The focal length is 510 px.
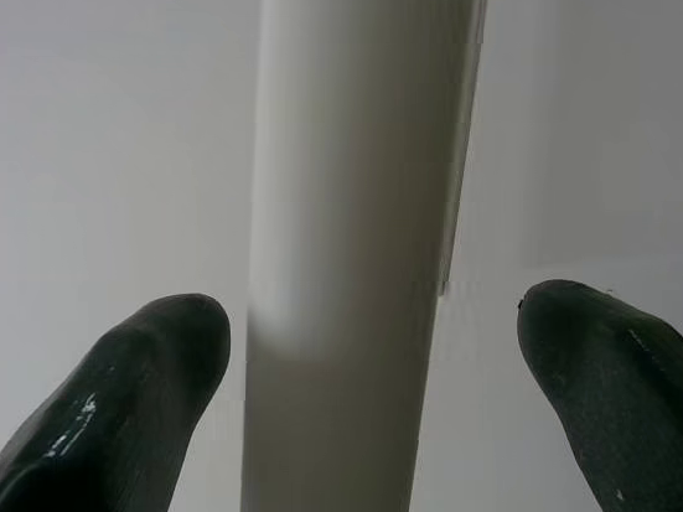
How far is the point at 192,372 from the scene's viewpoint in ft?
0.264

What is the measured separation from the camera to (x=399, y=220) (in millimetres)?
83

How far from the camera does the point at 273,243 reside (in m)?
0.082

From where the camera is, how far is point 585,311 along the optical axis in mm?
84

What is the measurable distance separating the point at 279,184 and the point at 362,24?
27mm

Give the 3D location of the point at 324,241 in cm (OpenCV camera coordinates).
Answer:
(-0.3, -0.2, 8.1)

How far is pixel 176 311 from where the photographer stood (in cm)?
8.1

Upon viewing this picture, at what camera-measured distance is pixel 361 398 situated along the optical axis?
8.6cm

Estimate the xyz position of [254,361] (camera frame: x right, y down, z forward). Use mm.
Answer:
(-15, 18, 87)

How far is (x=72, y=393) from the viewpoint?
6.2 centimetres

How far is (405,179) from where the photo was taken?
8.2cm

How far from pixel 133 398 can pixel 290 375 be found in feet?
0.089

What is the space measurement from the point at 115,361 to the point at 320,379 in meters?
0.032

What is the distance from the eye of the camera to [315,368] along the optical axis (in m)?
0.084

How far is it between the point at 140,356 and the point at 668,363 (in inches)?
2.80

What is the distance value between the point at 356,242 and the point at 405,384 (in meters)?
0.028

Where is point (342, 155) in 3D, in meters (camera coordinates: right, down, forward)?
(0.000, -0.015, 0.079)

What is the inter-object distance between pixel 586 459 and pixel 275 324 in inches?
2.10
